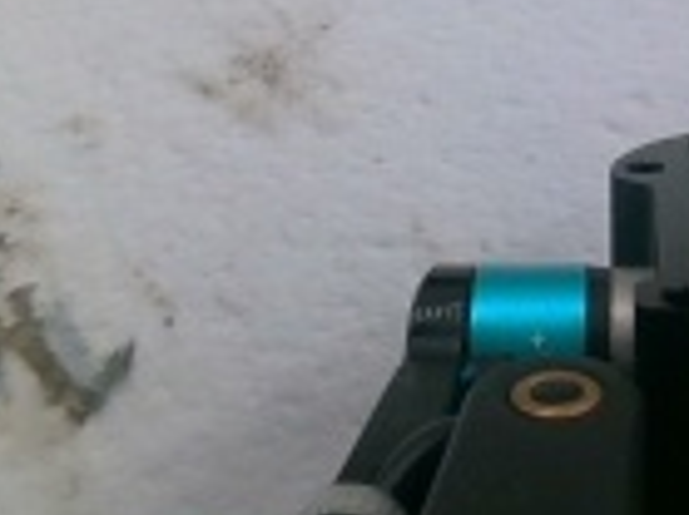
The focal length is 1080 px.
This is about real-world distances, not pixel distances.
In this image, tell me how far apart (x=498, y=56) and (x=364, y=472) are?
0.077 m

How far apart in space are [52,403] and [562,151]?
6.4cm

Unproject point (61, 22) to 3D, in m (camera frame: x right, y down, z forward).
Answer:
(-0.034, -0.029, 0.145)

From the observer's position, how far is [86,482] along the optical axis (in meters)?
0.119

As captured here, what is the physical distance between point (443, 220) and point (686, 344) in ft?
0.181

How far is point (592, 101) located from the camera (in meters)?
0.137

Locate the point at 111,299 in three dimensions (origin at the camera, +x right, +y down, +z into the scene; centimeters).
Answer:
(-2.4, 0.4, 12.8)

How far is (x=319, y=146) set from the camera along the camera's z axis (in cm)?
13.6

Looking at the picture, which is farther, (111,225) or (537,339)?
(111,225)

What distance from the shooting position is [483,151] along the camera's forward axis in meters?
0.134

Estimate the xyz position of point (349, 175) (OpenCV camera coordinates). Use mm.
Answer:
(1, -10, 134)

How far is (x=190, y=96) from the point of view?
0.457ft

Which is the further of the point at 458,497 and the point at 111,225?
the point at 111,225

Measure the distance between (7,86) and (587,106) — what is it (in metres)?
0.070

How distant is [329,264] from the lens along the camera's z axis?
12.9 cm

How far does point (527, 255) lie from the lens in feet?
0.420

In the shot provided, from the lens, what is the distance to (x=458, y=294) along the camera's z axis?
0.289 feet

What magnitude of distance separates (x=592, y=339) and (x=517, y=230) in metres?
0.046

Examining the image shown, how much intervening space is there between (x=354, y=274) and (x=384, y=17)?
0.037 m

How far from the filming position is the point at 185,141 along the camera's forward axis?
0.448 feet

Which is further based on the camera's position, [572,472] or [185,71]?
[185,71]
